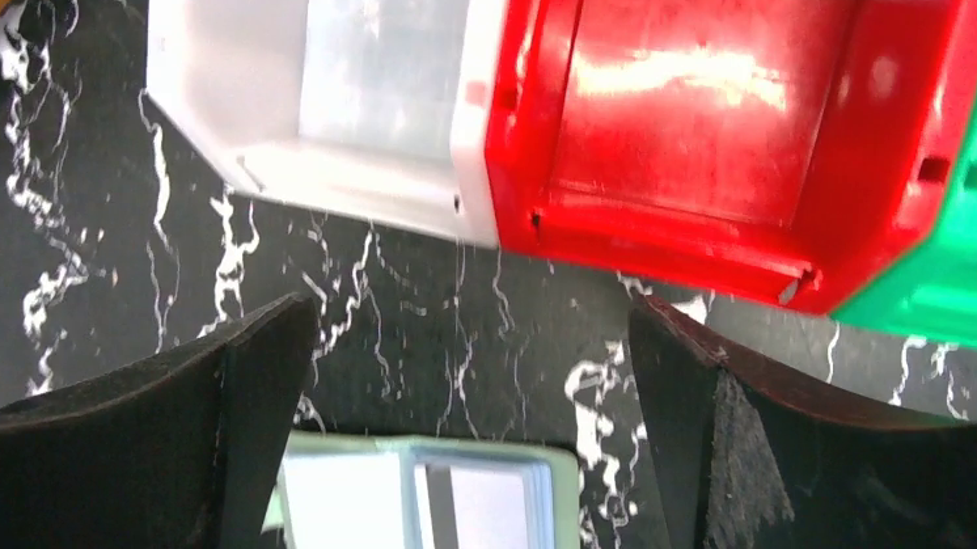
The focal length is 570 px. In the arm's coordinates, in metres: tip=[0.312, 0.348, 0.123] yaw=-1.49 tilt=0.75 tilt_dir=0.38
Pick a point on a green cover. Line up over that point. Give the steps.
Green cover: pixel (964, 294)
Going straight down, the gripper lands at: (522, 257)
Error right in the picture ≈ 0.138 m
Error up in the picture ≈ -0.002 m
Picture right, in the arm's axes = (cos(yaw), sin(yaw)) = (cos(-1.49), sin(-1.49)) = (0.081, -0.997)
Picture up, in the arm's axes = (-sin(yaw), cos(yaw)) = (0.997, 0.081)
Move = error right · picture right + error up · picture up = 0.138 · (0.081, -0.997) + (-0.002) · (0.997, 0.081) = (0.009, -0.138) m
Target = tip + move = (0.312, 0.348) + (0.009, -0.138) = (0.321, 0.210) m
Length of the move = √(0.009² + (-0.138)²) = 0.138 m
Lined up to begin with (within 0.02 m)? 0.138 ≥ 0.02, so no
